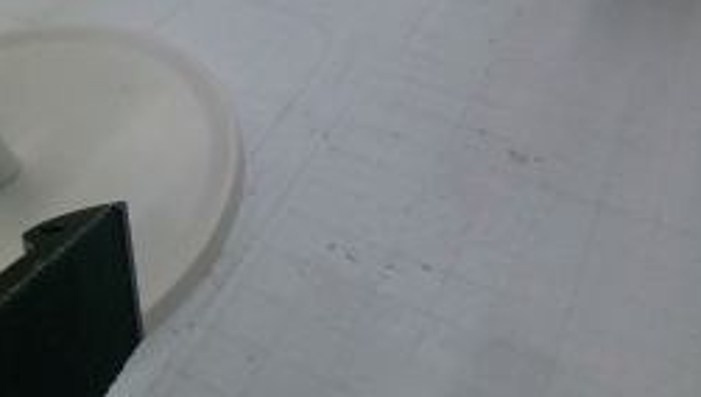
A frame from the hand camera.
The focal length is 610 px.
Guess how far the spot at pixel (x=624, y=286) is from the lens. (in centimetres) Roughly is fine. 24
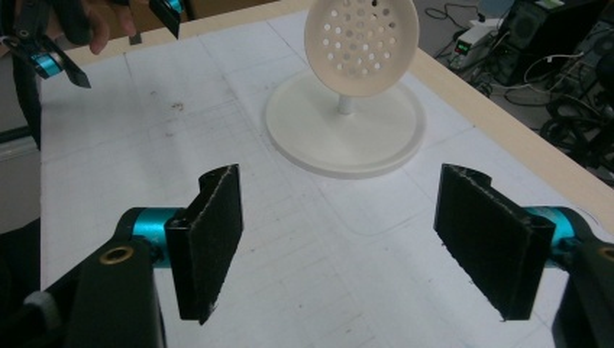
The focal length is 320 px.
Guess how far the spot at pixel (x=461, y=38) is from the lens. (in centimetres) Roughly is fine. 151
